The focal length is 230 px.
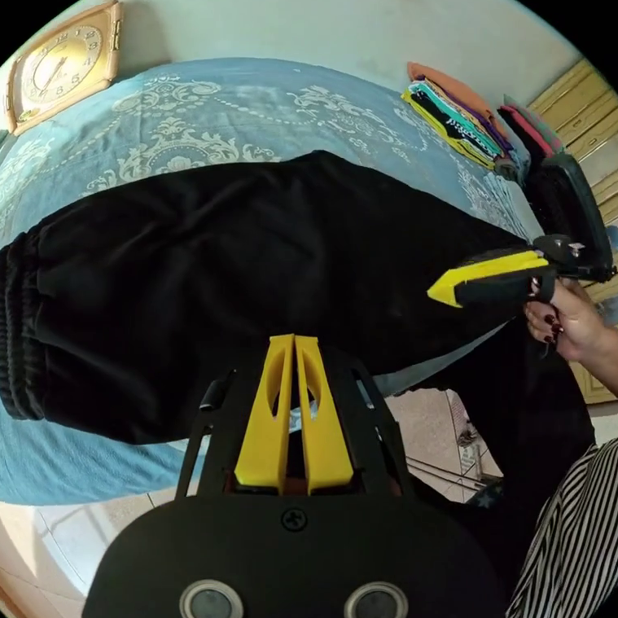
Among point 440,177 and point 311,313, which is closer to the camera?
point 311,313

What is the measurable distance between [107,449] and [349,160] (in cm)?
63.9

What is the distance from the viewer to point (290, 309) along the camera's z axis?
26.4 cm

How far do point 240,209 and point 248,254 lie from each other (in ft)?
0.253

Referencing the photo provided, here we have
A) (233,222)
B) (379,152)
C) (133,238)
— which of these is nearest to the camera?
(133,238)

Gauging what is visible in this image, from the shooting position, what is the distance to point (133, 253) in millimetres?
216

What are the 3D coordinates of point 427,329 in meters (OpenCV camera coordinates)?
(0.191, 0.027, 0.341)

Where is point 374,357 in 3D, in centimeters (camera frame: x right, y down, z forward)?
(8.6, 6.2, 28.9)

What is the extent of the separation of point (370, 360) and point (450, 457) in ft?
4.556

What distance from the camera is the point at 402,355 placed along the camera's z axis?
0.315 meters

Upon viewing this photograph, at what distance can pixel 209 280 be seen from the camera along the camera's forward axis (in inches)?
9.62

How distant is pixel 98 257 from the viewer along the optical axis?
19.2 centimetres

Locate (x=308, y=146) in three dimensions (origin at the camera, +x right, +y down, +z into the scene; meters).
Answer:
(0.003, -0.350, 0.434)

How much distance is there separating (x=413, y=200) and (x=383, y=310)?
280 millimetres

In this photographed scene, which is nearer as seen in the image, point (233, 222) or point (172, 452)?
point (172, 452)

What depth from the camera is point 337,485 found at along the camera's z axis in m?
0.054

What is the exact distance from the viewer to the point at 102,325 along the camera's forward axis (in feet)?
0.571

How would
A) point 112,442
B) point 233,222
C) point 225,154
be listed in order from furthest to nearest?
1. point 225,154
2. point 233,222
3. point 112,442

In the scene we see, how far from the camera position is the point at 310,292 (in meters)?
0.280

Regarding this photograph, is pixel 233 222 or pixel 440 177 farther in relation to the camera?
pixel 440 177

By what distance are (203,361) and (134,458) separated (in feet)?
0.451

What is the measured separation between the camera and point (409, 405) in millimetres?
1072

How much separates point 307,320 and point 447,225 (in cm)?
39.9
